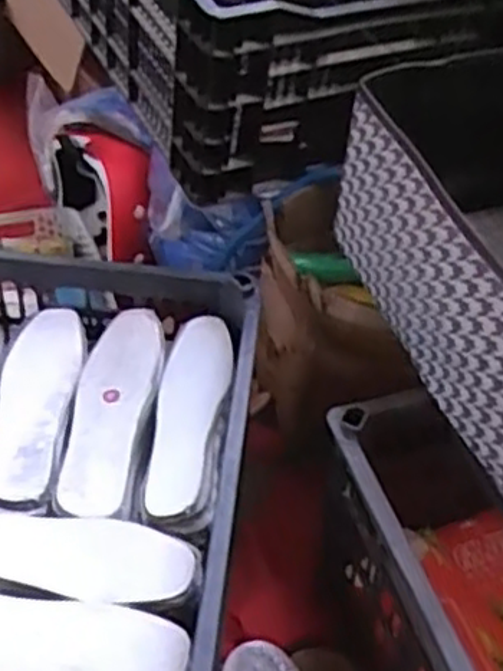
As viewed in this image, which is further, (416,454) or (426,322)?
(416,454)

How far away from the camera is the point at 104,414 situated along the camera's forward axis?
80.5 cm

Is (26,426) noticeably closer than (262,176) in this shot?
Yes

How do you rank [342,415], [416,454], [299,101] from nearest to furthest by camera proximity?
[342,415]
[416,454]
[299,101]

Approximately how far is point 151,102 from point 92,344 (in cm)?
30.3

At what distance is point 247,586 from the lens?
0.931 metres

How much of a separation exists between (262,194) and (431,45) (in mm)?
244

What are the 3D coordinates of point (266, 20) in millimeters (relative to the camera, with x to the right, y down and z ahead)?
(13, -282, 764)

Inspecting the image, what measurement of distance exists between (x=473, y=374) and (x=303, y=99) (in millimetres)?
372

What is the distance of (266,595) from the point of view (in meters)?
0.917

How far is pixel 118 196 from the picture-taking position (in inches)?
45.42

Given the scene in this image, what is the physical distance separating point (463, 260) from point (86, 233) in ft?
2.442

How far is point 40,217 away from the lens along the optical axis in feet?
4.030

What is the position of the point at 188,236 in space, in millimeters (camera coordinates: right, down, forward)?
(-76, -120, 1050)

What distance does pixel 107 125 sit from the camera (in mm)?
1189

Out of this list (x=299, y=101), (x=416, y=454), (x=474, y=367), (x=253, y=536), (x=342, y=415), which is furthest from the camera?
(x=253, y=536)

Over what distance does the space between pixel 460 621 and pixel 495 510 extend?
0.135 meters

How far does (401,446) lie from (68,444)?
296 mm

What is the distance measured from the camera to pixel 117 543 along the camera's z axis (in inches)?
27.43

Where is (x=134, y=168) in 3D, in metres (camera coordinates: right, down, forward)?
(-0.155, -0.221, 1.147)

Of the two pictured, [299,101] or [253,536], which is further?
[253,536]

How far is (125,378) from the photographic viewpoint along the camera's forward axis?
827 millimetres

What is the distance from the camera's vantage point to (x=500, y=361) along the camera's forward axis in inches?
23.82
